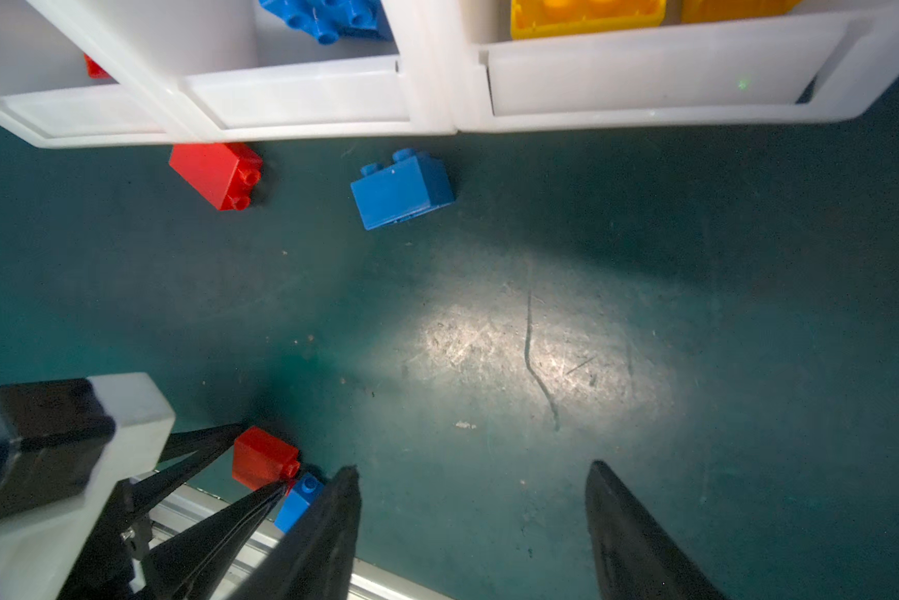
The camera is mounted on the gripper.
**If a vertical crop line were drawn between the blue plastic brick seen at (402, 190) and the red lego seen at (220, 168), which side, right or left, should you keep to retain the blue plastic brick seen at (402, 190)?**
right

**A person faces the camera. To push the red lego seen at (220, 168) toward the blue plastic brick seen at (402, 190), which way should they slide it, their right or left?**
left

